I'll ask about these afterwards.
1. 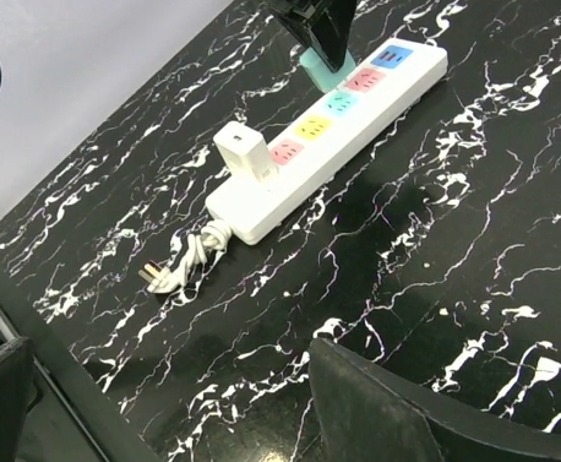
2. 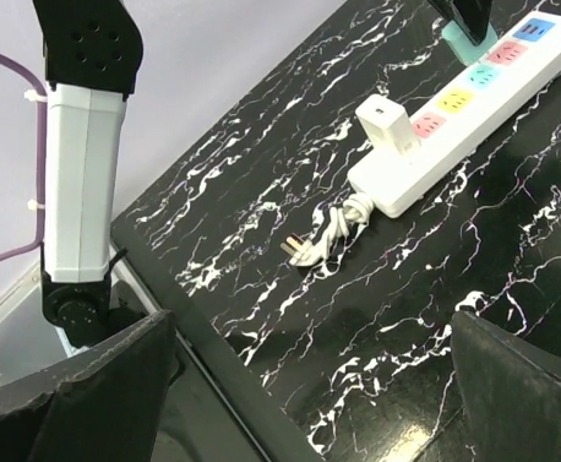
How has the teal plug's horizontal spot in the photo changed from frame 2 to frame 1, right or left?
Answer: left
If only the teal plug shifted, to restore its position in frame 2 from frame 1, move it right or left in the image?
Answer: right
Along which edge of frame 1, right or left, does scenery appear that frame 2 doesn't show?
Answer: right
